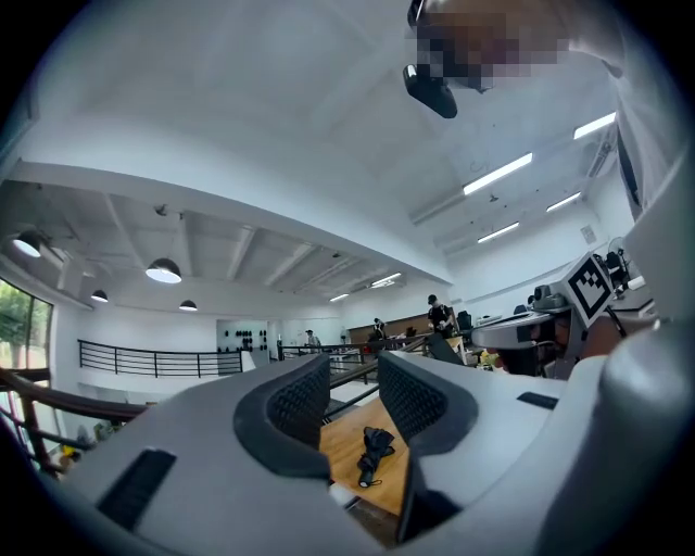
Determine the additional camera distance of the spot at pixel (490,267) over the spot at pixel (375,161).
2.45m.

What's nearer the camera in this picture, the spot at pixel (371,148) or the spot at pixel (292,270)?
The spot at pixel (371,148).

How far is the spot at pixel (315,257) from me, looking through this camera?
5.10m.

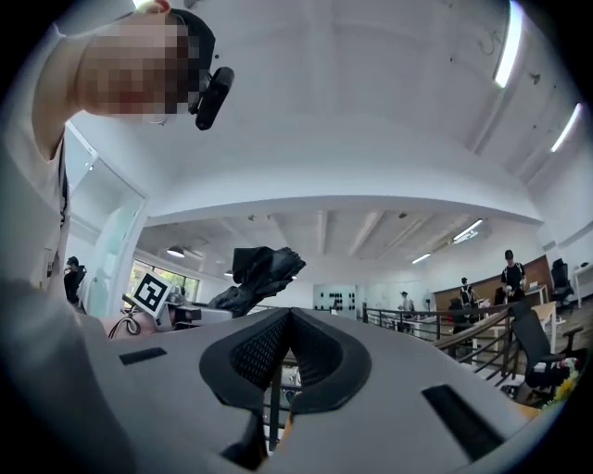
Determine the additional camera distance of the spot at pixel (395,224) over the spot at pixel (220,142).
2.04m.

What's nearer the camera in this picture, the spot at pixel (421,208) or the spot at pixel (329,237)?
The spot at pixel (421,208).

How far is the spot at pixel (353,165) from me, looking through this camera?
1.31m.

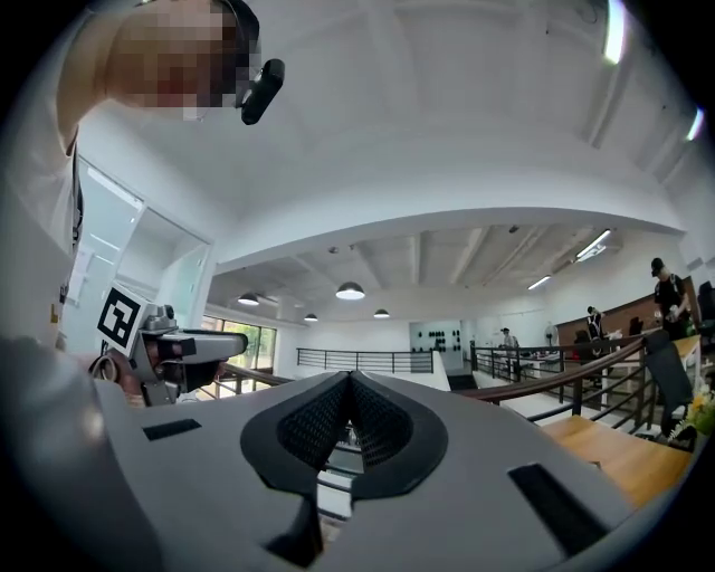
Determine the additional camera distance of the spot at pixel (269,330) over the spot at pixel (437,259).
2.42m.

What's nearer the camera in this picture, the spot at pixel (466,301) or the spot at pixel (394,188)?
The spot at pixel (394,188).

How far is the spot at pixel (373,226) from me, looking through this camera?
1.31m.

